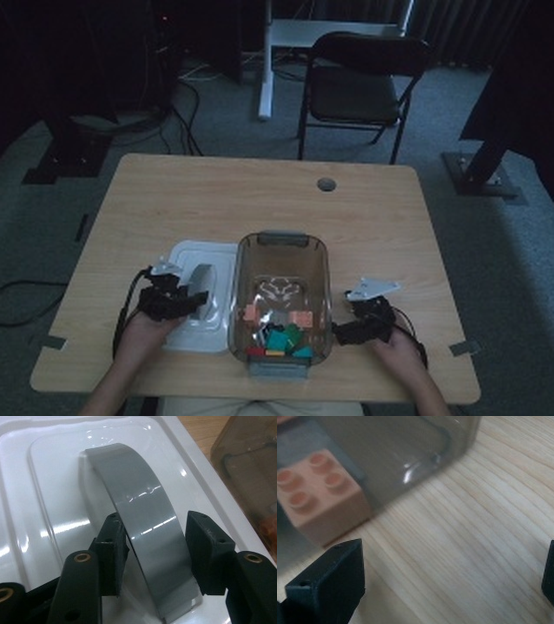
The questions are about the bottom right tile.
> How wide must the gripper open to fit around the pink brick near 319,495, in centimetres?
3.1
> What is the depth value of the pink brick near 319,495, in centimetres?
10.0
